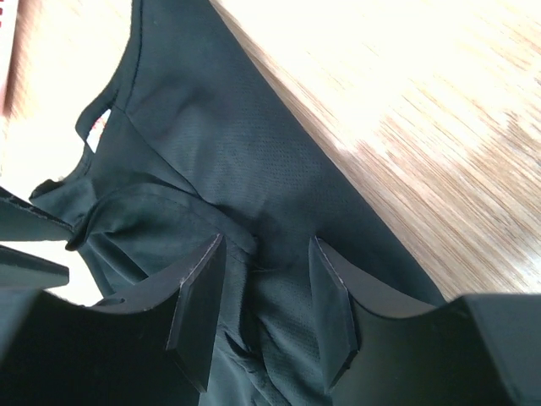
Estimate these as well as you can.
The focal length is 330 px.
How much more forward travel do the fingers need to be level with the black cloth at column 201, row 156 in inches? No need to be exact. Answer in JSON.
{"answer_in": 2}
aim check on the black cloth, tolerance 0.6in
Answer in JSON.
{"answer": false}
